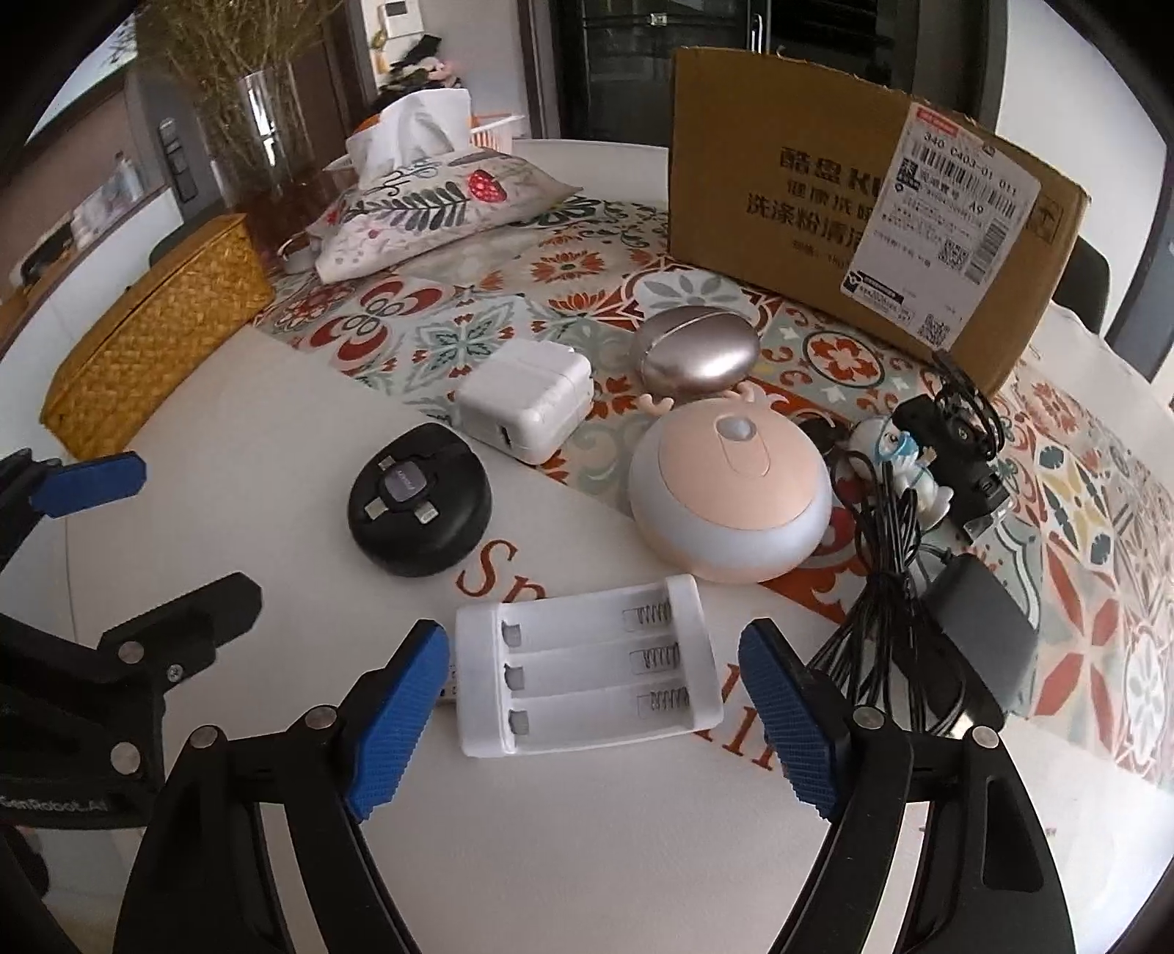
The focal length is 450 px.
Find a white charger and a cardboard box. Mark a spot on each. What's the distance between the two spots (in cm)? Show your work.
White charger: pixel (532, 392), depth ≈ 16.4 cm
Cardboard box: pixel (784, 160), depth ≈ 17.2 cm
Offset across the image ≈ 18.8 cm
Depth offset = 17.2 - 16.4 = 0.8 cm
Total distance = √(offset across the image² + depth offset²) = √(18.8² + 0.8²) = 18.8 cm
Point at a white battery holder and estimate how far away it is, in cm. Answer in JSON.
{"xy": [609, 667], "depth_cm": 12.7}
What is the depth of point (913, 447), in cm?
14.7
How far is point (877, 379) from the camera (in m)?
0.20
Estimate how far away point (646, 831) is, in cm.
10.7
